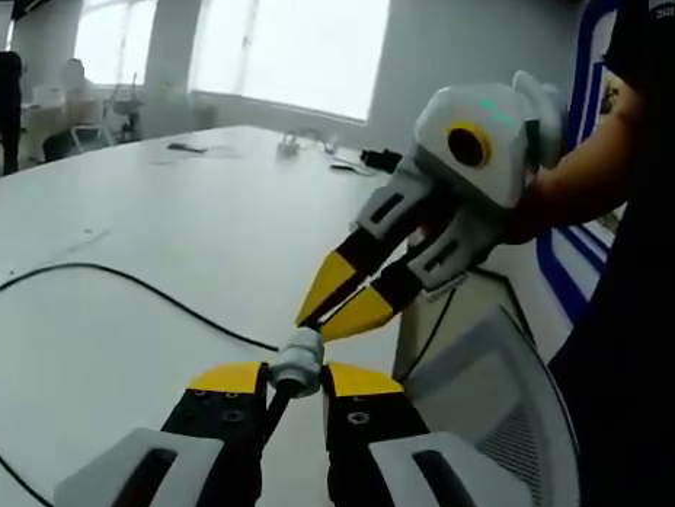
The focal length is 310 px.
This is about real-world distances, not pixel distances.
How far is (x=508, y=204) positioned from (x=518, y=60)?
245.7 cm

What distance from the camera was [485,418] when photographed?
0.831 ft

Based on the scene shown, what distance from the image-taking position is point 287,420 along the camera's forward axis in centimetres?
30.0

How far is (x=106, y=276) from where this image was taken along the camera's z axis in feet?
1.293

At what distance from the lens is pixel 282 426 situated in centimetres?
29.2

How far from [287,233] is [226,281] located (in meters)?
0.233

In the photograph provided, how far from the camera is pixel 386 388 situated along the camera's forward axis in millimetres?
94

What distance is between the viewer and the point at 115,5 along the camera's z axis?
7.367ft

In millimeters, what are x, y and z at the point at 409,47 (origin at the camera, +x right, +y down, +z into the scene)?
(607, -1530, 1925)

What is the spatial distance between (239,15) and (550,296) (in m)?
3.448

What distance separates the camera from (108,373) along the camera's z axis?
0.860ft

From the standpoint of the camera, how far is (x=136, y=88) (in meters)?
2.672

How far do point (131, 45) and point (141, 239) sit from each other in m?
3.769

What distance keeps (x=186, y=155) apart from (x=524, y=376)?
48.85 inches

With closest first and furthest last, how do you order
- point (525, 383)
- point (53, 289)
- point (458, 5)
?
1. point (525, 383)
2. point (53, 289)
3. point (458, 5)

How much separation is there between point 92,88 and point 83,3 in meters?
2.599

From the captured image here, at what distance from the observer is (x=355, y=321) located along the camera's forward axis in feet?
0.561

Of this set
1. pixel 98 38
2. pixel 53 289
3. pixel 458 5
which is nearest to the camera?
pixel 53 289

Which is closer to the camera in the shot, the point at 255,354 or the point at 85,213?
the point at 255,354

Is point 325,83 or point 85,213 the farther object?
point 325,83

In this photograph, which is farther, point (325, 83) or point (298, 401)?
point (325, 83)

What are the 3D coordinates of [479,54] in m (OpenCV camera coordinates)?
(1.131, -1.428, 1.787)

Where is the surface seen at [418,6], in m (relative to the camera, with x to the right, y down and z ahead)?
(0.708, -1.845, 1.754)
